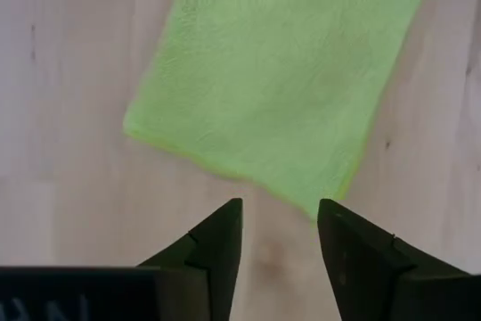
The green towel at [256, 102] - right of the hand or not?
No
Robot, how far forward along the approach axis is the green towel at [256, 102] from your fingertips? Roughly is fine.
The green towel at [256, 102]: 11 cm.
